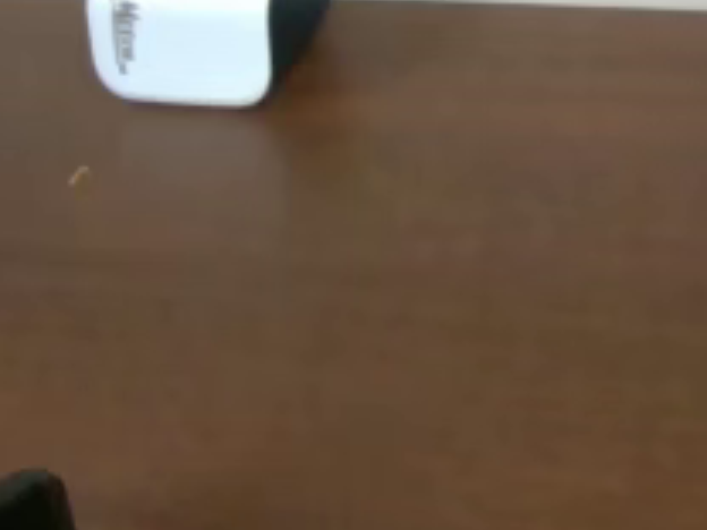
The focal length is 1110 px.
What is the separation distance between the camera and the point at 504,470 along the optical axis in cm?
33.4

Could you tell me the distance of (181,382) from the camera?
0.389 meters

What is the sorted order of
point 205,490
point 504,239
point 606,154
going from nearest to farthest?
point 205,490, point 504,239, point 606,154

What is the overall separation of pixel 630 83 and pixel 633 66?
0.019m

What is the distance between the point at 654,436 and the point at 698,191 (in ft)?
0.467

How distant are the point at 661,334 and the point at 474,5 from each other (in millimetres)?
311

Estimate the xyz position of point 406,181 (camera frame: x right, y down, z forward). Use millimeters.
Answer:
(23, -35, 475)

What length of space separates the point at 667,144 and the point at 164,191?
216 millimetres

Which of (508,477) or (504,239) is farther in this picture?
(504,239)

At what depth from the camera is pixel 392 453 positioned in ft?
1.137

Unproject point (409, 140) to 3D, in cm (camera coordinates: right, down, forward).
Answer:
(2.6, -5.6, 50.3)

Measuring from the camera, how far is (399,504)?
33.0 cm

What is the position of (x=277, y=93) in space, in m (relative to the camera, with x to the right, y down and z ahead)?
(-0.035, -0.085, 0.557)

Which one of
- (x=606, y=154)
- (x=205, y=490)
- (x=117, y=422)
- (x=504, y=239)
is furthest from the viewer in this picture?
(x=606, y=154)

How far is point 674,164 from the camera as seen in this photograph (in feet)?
1.506

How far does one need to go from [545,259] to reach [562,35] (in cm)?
20.9

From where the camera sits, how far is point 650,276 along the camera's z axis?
39.8cm

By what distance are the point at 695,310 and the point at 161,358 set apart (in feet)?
0.599

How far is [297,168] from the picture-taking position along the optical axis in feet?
1.622

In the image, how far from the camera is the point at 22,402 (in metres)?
0.394

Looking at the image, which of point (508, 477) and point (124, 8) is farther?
point (124, 8)

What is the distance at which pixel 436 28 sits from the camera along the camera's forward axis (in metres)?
0.605

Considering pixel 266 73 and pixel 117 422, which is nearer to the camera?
pixel 117 422
